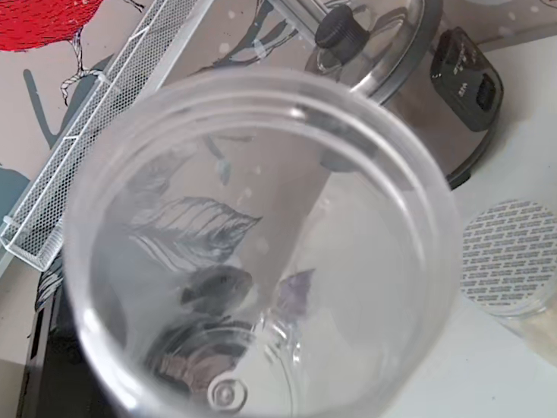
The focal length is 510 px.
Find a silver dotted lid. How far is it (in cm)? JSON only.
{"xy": [517, 244], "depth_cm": 37.1}
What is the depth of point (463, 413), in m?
0.467
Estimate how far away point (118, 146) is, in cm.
8.6
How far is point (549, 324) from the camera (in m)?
0.367
